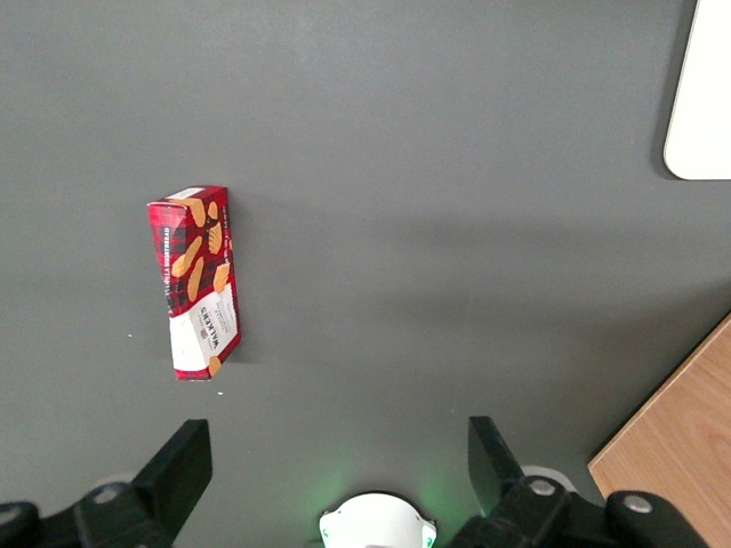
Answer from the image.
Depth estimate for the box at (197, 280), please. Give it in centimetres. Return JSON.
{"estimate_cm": 50.3}
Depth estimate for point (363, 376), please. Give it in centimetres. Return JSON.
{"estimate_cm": 62.3}
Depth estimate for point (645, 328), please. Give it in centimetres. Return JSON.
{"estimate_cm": 56.8}
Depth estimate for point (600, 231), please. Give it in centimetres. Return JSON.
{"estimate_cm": 52.5}
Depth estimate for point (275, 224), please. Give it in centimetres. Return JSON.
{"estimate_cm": 54.9}
